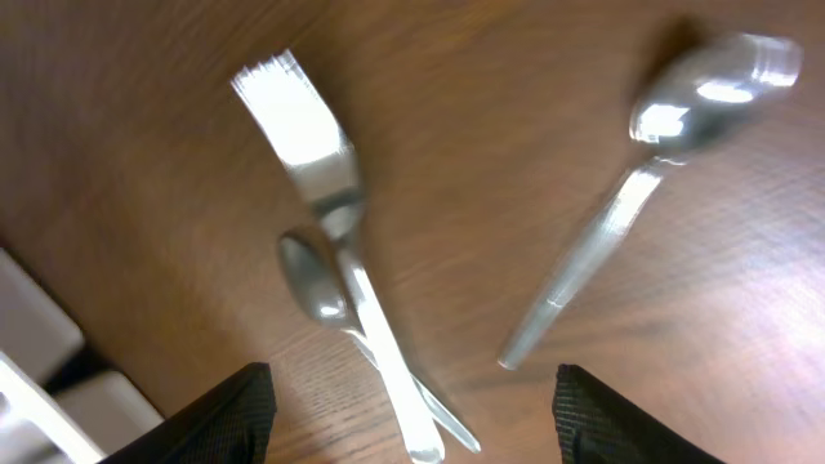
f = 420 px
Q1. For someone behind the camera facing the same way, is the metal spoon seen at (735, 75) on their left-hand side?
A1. no

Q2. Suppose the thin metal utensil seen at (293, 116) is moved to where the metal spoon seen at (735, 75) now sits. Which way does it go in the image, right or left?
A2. right

